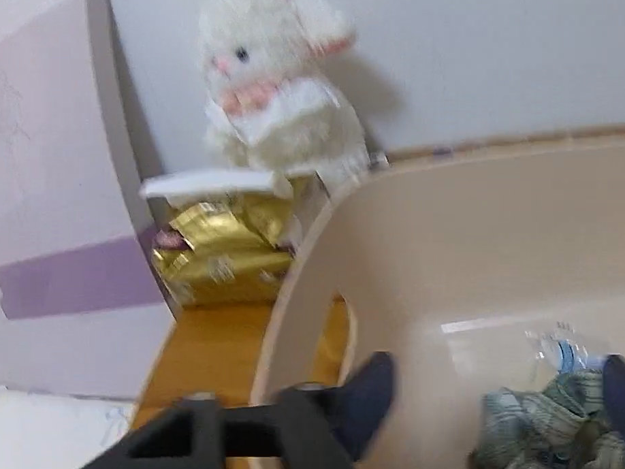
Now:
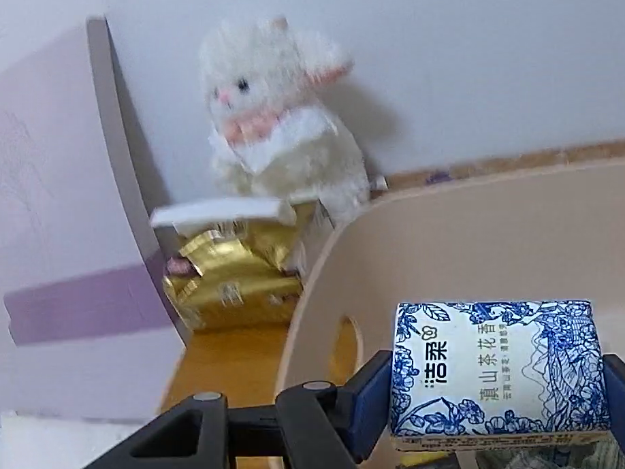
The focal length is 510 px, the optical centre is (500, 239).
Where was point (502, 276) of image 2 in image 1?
[503, 256]
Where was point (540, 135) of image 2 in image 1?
[548, 115]
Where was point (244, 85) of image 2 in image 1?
[243, 54]
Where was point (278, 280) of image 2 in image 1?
[270, 256]
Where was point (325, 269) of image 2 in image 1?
[317, 245]
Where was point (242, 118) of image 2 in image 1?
[239, 89]
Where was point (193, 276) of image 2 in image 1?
[183, 249]
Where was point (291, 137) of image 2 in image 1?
[289, 108]
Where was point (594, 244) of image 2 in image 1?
[603, 227]
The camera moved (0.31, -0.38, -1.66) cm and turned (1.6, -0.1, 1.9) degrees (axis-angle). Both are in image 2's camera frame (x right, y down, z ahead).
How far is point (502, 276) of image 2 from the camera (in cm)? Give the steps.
In image 1: (503, 256)
Lens distortion: small
Without the rotation = (503, 256) rotated by (-1.6, 0.1, -1.9) degrees = (505, 270)
Disparity in y = 270 - 276 = -6 px, too small to triangulate
Estimated depth: about 31.9 cm
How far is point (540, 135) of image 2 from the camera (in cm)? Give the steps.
In image 1: (548, 115)
Lens distortion: small
Without the rotation = (548, 115) rotated by (-1.6, 0.1, -1.9) degrees = (545, 128)
Disparity in y = 128 - 135 = -7 px, too small to triangulate
Estimated depth: about 57.3 cm
